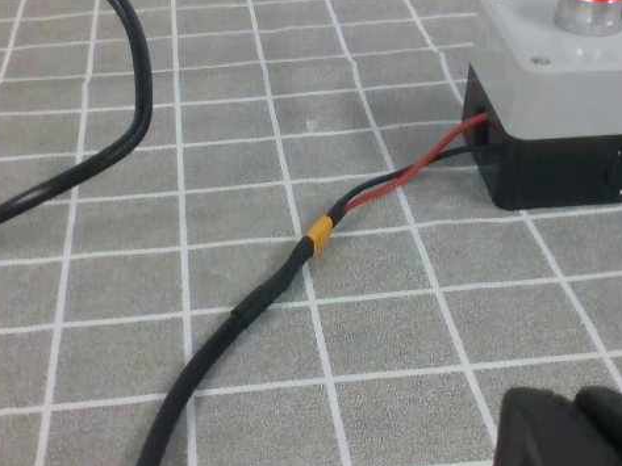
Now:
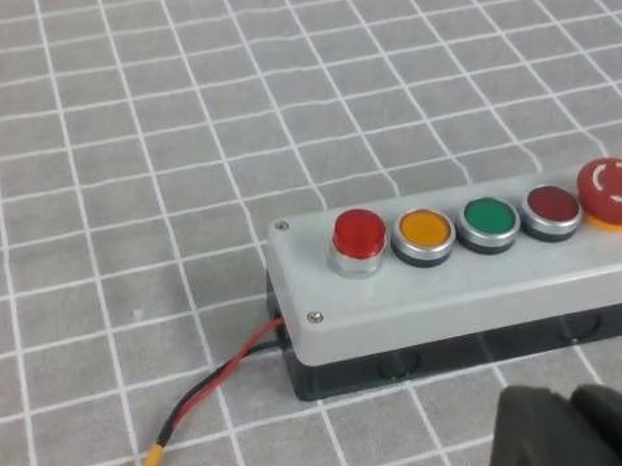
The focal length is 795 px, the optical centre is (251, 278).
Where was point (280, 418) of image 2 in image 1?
[474, 220]
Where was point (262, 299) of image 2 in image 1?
[455, 124]
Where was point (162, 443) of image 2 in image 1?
[332, 217]
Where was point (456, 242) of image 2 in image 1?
out of view
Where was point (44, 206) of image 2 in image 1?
[219, 42]
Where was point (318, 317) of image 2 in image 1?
[544, 61]
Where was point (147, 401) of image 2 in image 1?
[316, 194]
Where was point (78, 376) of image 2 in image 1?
[240, 168]
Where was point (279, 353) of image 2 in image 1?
[474, 167]
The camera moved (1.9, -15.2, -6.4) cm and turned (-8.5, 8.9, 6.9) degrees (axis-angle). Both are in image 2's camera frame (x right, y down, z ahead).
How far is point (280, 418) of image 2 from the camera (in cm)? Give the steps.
Match in image 1: (474, 220)
Lens distortion: small
Corrected for the turn = (474, 220) rotated by (8.5, -8.9, -6.9) degrees = (334, 84)
Parallax in y = 84 - 418 = -334 px
Pixels from centre = 84 - 278 = -194 px
Depth = (focal length * move down - pixels from centre * move ahead) / parallax = (795 * (-15.2) - (-194) * (-6.4)) / (-334) = (-12084 - 1241.6) / (-334) = -13325.6 / (-334) = 39.9 cm
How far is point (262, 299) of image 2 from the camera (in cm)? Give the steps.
Match in image 1: (455, 124)
Lens distortion: small
Corrected for the turn = (455, 124) rotated by (8.5, -8.9, -6.9) degrees = (306, -14)
Parallax in y = -14 - 299 = -313 px
Pixels from centre = -14 - 278 = -292 px
Depth = (focal length * move down - pixels from centre * move ahead) / parallax = (795 * (-15.2) - (-292) * (-6.4)) / (-313) = (-12084 - 1868.8) / (-313) = -13952.8 / (-313) = 44.6 cm
